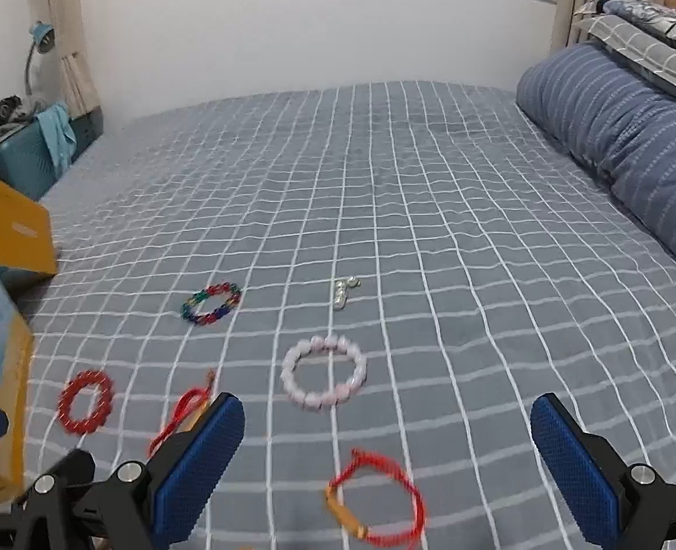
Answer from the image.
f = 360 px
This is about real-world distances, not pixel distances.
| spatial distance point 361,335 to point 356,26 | 103 cm. |
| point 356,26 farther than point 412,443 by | 69 cm. |
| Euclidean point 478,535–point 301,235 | 40 cm. |
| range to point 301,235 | 47 cm. |
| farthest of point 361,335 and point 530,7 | Point 530,7. |
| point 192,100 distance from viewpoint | 107 cm. |
